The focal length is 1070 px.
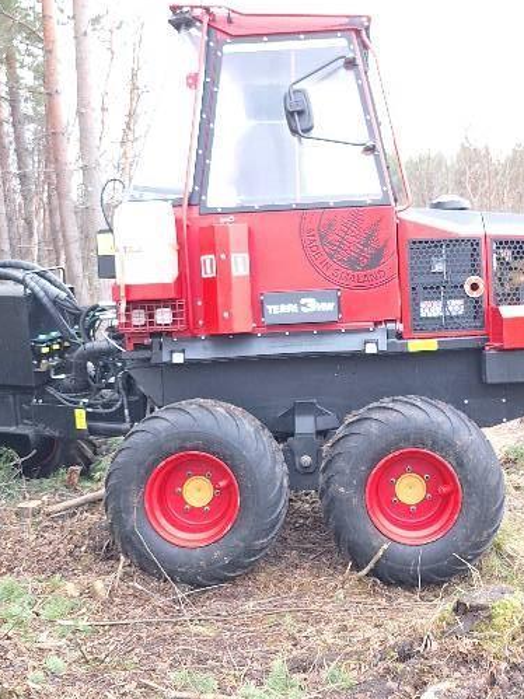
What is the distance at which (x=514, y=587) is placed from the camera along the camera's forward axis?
5.10m

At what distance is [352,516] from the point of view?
521 cm

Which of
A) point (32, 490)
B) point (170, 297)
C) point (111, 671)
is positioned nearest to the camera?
point (111, 671)

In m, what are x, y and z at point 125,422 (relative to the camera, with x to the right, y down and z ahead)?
(-0.78, 0.42, 6.23)

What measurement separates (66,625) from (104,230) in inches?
80.9

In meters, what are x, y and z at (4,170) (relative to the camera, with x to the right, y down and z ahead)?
(-5.13, -3.60, 21.86)

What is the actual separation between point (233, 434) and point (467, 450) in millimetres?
1128

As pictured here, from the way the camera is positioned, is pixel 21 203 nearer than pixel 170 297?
No

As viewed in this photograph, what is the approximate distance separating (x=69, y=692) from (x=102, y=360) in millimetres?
2468

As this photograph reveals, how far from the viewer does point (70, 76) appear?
19.5 meters

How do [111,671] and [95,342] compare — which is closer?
[111,671]

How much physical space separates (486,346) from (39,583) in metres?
2.55

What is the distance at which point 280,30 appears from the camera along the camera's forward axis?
5412mm

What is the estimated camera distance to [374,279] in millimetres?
5452

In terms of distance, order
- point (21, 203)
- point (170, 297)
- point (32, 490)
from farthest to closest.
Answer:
1. point (21, 203)
2. point (32, 490)
3. point (170, 297)

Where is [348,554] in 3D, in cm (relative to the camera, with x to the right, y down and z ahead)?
(43, 101, 533)

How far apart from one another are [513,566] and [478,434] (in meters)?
0.80

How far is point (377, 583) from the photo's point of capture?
5291 millimetres

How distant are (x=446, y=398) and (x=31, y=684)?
253 centimetres

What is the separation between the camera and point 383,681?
423 centimetres

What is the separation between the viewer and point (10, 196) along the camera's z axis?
89.6 feet

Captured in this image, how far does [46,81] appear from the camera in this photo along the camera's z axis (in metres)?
12.8
